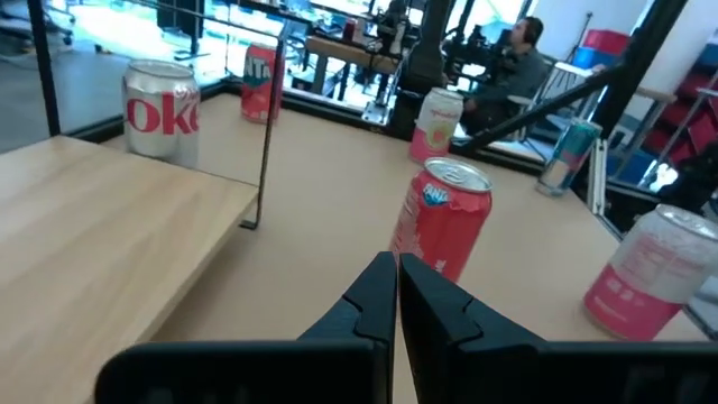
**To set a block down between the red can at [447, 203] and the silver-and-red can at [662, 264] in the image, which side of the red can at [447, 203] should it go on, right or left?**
right

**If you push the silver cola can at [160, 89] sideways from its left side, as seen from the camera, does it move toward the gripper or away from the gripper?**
toward the gripper

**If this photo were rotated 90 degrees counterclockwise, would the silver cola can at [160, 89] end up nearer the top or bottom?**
bottom

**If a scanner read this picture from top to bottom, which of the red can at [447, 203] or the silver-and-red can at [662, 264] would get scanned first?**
the red can

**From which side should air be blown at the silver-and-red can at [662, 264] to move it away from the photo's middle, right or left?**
left

